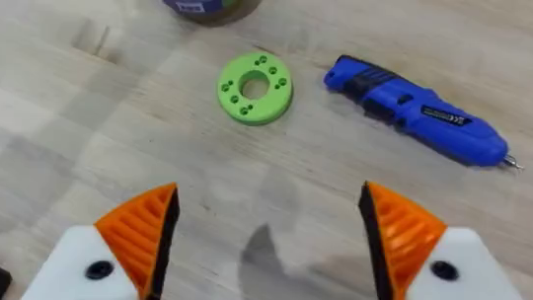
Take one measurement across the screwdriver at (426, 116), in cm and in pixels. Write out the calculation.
Real span: about 23.4 cm
Endpoints: (332, 67), (519, 166)
Span in pixels = sqrt((519 - 332)^2 + (166 - 67)^2) = 212 px
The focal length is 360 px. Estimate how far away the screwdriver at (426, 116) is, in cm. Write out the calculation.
Distance from the camera = focal length * real span / span in pixels = 360 * 23.4 / 212 = 39.7 cm
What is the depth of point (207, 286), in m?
0.407
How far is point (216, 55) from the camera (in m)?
0.466
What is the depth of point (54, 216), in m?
0.444
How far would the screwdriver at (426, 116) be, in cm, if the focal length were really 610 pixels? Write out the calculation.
Distance from the camera = focal length * real span / span in pixels = 610 * 23.4 / 212 = 67.3 cm
